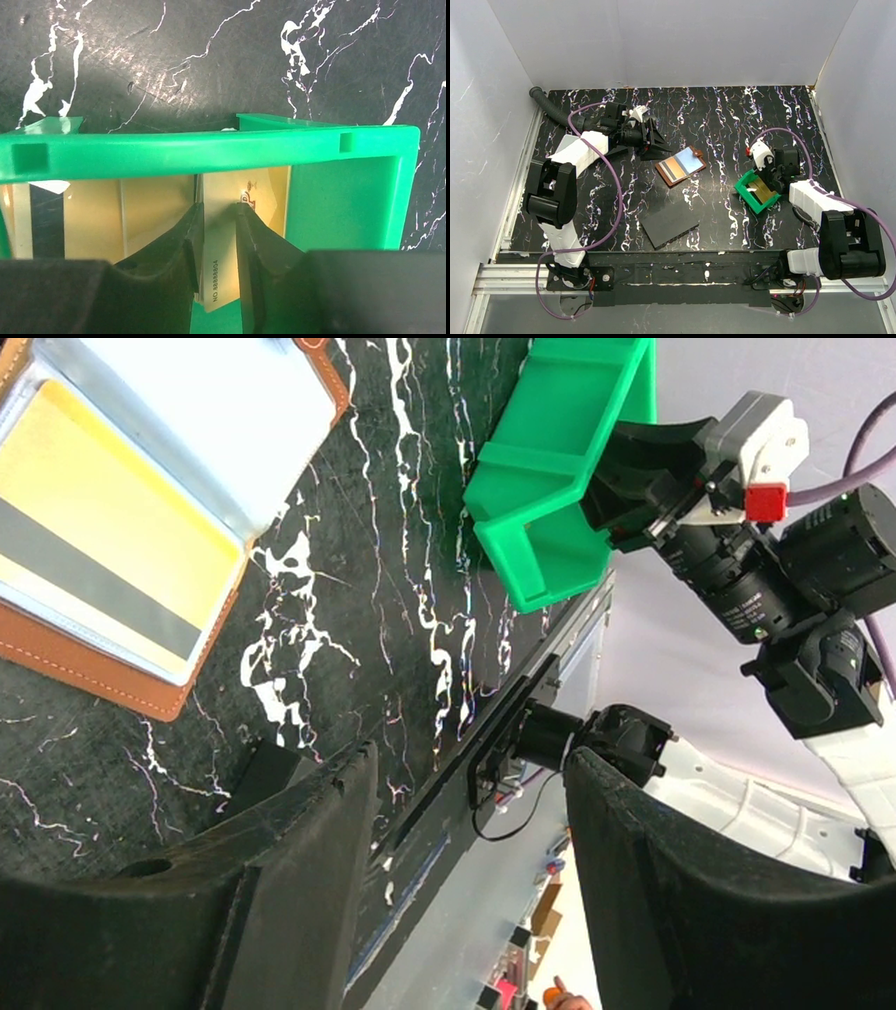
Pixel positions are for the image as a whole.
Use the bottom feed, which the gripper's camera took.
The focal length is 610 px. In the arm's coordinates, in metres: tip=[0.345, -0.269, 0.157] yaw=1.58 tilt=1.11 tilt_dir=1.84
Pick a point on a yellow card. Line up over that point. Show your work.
Yellow card: pixel (76, 548)
Going straight down, the gripper lands at: (124, 624)
Gap right in the image ≈ -0.005 m
Gap up in the image ≈ 0.028 m
Image right, in the arm's axes = (cos(yaw), sin(yaw)) = (cos(1.58), sin(1.58)) = (-0.009, 1.000)
Image up, in the arm's axes = (-sin(yaw), cos(yaw)) = (-1.000, -0.009)
Move = gap right × image right + gap up × image up = -0.005 × (-0.009, 1.000) + 0.028 × (-1.000, -0.009) = (-0.028, -0.005) m
Target = tip + move = (0.345, -0.269) + (-0.028, -0.005) = (0.317, -0.274) m
Length of the move = √((-0.028)² + (-0.005)²) = 0.028 m
Lined up already (within 0.02 m)? 0.028 ≥ 0.02, so no
